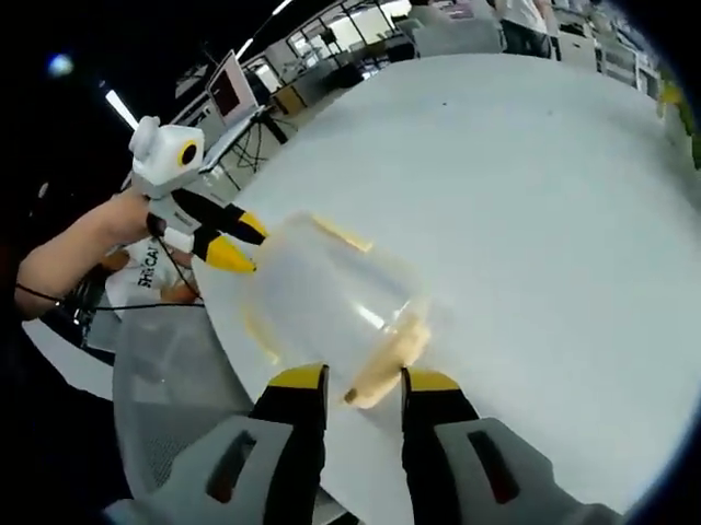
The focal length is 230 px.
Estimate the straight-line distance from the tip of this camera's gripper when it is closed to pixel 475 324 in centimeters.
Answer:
9.9

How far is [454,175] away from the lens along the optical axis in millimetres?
267

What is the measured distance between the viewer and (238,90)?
50.8 cm

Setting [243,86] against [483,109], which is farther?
[243,86]

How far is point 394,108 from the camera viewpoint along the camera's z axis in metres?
0.461

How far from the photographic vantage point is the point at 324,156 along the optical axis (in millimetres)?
458

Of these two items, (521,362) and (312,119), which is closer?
(521,362)

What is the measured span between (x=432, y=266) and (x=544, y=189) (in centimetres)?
17.2

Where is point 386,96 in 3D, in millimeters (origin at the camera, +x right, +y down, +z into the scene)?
(78, -491, 539)

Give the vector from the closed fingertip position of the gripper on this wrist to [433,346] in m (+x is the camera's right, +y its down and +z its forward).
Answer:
(0.052, 0.013, 0.054)

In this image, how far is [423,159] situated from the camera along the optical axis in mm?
309

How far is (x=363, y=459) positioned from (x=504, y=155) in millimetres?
388

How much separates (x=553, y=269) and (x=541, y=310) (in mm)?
42

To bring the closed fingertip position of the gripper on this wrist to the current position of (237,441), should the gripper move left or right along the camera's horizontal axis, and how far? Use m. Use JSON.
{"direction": "left", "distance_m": 0.046}

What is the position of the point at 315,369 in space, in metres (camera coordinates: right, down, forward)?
(-0.021, 0.050, 0.103)

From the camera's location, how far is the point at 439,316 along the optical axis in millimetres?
193

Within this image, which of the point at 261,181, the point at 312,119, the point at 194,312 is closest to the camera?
the point at 194,312

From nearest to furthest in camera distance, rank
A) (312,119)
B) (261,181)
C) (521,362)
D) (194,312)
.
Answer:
(521,362)
(194,312)
(261,181)
(312,119)

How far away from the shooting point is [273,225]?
0.400 metres

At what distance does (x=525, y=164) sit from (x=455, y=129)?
0.485 feet

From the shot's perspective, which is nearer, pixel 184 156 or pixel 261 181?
pixel 184 156

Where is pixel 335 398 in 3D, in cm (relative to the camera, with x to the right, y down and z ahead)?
(-2.2, 12.6, 19.4)

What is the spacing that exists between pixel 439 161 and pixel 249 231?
0.879 feet

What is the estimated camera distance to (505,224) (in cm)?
20.2

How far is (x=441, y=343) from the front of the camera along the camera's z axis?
0.180 meters

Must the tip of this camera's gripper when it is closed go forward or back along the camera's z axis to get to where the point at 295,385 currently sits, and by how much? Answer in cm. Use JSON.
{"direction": "back", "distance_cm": 4.3}

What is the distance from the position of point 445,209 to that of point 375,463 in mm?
270
